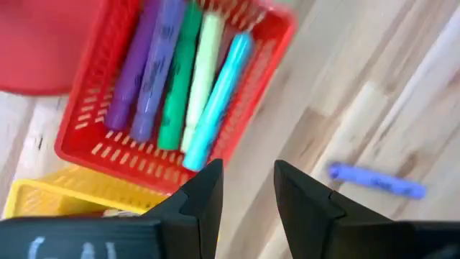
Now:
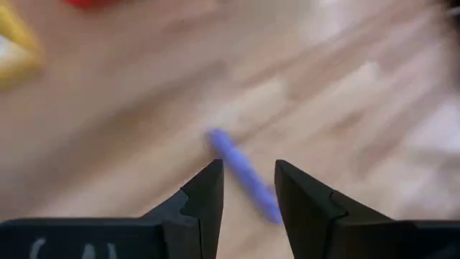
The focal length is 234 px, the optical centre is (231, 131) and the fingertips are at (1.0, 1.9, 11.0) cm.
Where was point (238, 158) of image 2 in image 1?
[360, 173]
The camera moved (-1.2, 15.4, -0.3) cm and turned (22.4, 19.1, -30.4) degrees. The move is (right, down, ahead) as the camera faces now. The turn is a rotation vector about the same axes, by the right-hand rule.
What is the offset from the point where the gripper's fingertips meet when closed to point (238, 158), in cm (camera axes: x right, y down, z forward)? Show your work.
Same point in image 1: (360, 173)
Lens distortion: small
Corrected for the turn = (360, 173) rotated by (-22.4, -19.1, 30.4) degrees = (223, 315)
Disparity in y = 315 - 158 = 157 px
Pixels from centre = 315 - 131 = 184 px
Depth = (focal length * move down - pixels from centre * move ahead) / disparity = (234 * 15.4 - 184 * (-0.3)) / 157 = (3603.6 - (-55.2)) / 157 = 3658.8 / 157 = 23.3 cm
Right of the camera = (x - centre x) * depth / focal length = (238 - 231) * 23.3 / 234 = 0.7 cm
Down from the camera = (y - centre y) * depth / focal length = (158 - 131) * 23.3 / 234 = 2.7 cm
From the fingertips = (right, down, depth) - fingertips = (0.7, 2.7, 23.3) - (1.0, 1.9, 11.0) = (-0.3, 0.8, 12.3) cm
Between the fingers? no
